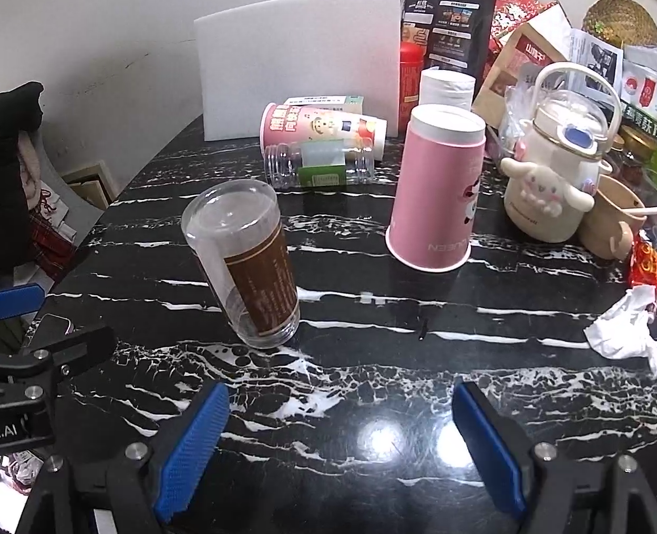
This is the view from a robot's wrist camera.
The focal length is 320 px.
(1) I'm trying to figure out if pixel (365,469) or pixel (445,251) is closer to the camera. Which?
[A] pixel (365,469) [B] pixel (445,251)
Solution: A
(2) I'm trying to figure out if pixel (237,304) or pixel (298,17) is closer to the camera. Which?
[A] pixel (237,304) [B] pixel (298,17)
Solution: A
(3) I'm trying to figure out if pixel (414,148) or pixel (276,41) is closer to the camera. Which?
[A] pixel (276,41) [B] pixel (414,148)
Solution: B
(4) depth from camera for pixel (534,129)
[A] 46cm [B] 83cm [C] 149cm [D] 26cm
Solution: D
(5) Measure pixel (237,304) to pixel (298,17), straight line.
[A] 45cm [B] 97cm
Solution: A
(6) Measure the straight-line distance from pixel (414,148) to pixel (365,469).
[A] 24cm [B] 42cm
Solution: A
